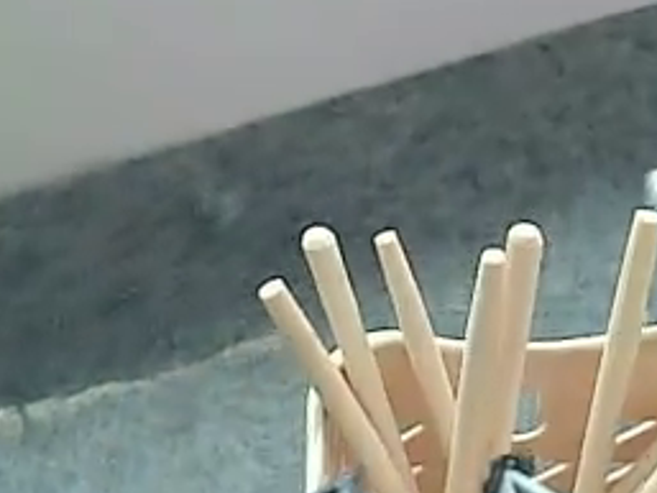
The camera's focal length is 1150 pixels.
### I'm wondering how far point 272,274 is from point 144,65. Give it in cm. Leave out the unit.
9.4

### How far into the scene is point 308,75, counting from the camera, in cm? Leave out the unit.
48.7

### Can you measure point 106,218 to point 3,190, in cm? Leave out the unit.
4.3

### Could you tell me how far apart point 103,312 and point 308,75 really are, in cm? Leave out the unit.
13.5

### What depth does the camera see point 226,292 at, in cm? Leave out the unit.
43.1

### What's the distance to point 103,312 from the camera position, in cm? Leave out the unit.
42.7

